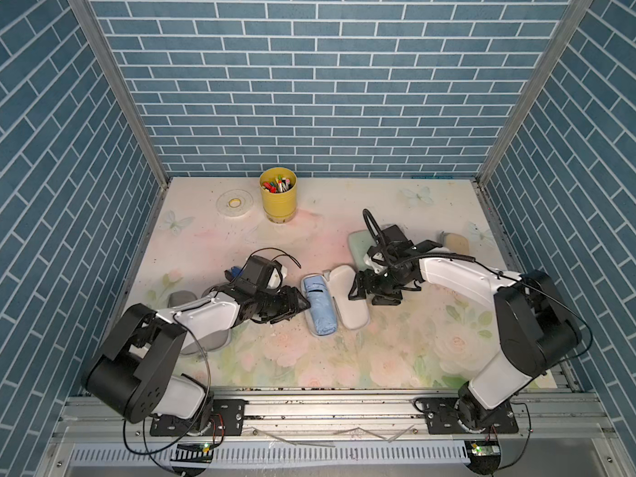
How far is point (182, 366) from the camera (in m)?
0.825
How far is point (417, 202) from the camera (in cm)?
117.8
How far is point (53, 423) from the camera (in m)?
0.740
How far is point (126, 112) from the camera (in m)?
1.018
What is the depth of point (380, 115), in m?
1.066
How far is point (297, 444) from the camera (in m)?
0.722
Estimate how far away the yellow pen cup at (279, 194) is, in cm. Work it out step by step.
Actual size ≈ 10.6 cm
Edges: (261, 194), (297, 194)
Size in the image = 297 - 261 = 36 px
Focal length ≈ 330 px
Distance = focal length · actual size / size in the image = 330 · 10.6 / 36 = 97.2 cm
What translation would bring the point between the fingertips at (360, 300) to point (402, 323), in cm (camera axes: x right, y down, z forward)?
11.3, 6.6, 0.9
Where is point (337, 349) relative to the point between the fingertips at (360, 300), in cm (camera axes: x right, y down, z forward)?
-6.3, 11.7, -3.6
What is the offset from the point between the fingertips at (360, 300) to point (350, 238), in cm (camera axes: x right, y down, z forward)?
-0.8, -15.0, 14.2
